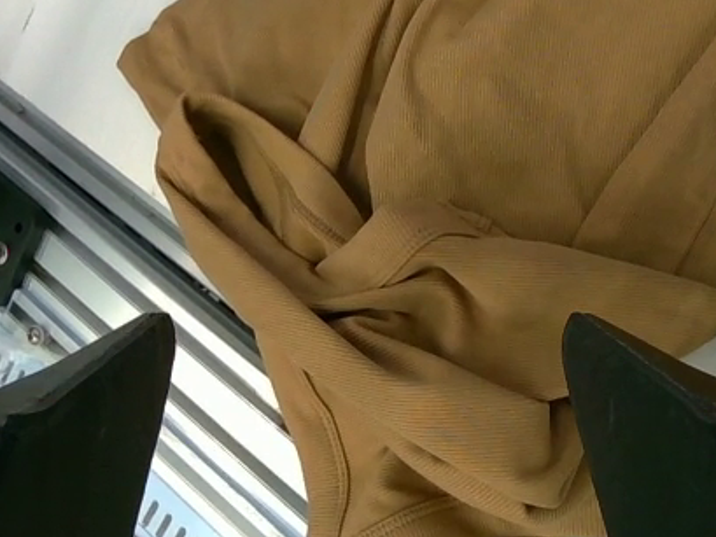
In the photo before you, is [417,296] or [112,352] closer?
[112,352]

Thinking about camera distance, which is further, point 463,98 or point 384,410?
point 463,98

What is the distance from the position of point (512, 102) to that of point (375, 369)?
0.401 feet

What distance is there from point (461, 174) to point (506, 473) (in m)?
0.121

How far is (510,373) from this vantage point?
253 millimetres

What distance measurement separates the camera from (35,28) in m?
0.409

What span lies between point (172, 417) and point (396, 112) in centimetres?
20.8

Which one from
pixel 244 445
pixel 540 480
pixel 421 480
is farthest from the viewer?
pixel 244 445

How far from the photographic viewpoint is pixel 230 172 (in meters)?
0.332

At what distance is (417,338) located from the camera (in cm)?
26.8

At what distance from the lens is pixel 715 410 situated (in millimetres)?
91

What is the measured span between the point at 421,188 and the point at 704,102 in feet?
0.374

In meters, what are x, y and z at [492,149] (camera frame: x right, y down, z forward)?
(0.056, -0.049, 0.281)

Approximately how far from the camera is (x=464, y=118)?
0.282 m

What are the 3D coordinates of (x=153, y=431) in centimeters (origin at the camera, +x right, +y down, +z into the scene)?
(-4.1, 3.3, 14.1)

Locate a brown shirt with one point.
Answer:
(508, 130)

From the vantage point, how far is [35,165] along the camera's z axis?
1.406 feet

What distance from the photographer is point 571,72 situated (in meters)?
0.269
